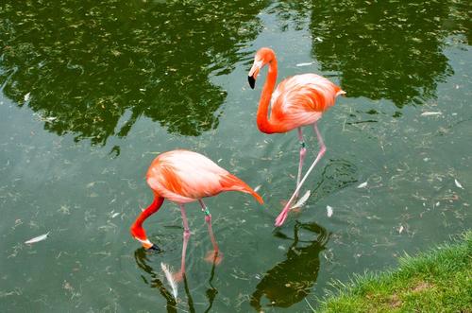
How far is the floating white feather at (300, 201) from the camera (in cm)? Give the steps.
Endpoints: (310, 190), (291, 209)
Actual size: about 25.2 cm
Size in the image = sqrt((310 - 291)^2 + (209 - 190)^2) = 27 px
Focal length: about 520 px
Distance = focal length * actual size / size in the image = 520 * 25.2 / 27 = 485.3 cm
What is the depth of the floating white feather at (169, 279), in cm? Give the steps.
Endpoints: (161, 262), (176, 299)
Actual size: about 32.0 cm
Size in the image = sqrt((176 - 161)^2 + (299 - 262)^2) = 40 px
Distance = focal length * actual size / size in the image = 520 * 32.0 / 40 = 416.0 cm
